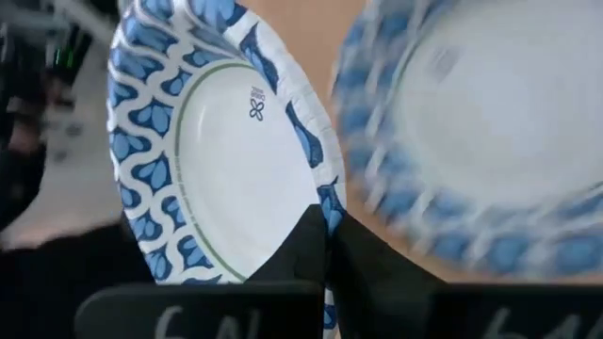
Of the two, the surface at column 222, row 259 and the surface at column 277, row 86, which one is farther back?

The surface at column 222, row 259 lies farther out.

Of the two, the surface at column 574, row 57 and the surface at column 121, row 107, which one is farther back?

The surface at column 121, row 107 lies farther out.

Report the point-to-point distance between the surface at column 222, row 259 and the surface at column 121, row 107.

That's roughly 4.4 in.

